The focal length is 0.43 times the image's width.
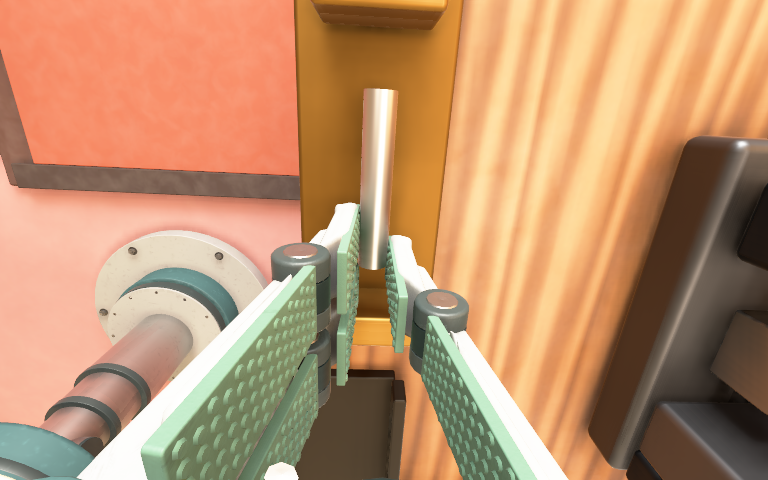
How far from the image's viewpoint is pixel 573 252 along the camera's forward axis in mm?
253

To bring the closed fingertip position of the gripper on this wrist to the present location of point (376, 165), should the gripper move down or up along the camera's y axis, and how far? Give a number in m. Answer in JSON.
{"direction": "up", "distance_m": 0.052}

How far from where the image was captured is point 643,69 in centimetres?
21.1

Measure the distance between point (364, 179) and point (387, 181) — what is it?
11 mm

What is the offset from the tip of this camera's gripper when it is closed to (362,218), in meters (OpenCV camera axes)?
(-0.005, -0.028, 0.002)

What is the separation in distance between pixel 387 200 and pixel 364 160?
0.02 meters

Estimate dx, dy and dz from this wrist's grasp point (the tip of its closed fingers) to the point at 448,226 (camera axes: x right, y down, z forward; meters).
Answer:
(0.051, -0.026, 0.068)

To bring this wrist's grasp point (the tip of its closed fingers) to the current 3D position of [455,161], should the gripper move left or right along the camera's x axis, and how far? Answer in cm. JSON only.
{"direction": "right", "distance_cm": 5.3}

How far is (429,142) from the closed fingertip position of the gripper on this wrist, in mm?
88

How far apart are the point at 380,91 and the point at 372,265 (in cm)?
8.5

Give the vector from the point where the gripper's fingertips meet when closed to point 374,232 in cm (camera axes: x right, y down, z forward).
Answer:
(0.1, -2.1, 0.1)

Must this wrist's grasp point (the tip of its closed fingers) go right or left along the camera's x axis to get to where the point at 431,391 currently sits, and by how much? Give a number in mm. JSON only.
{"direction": "right", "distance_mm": 22}

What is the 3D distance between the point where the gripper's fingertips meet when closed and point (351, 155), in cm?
7.6

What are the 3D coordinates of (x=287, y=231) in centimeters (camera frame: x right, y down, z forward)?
(-30.2, -2.7, 108.1)

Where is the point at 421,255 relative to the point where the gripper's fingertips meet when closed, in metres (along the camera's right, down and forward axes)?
(0.031, -0.007, 0.056)

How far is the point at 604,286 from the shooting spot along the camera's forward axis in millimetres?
263

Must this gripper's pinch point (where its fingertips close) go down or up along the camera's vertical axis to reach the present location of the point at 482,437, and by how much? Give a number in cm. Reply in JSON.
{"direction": "down", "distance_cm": 2.8}

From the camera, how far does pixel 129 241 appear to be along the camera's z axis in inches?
42.51

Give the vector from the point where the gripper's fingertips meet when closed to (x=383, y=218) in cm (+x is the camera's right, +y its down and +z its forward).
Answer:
(0.6, -2.8, 0.0)

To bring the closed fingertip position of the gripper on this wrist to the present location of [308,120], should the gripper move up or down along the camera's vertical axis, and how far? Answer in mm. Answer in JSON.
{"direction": "up", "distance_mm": 86}
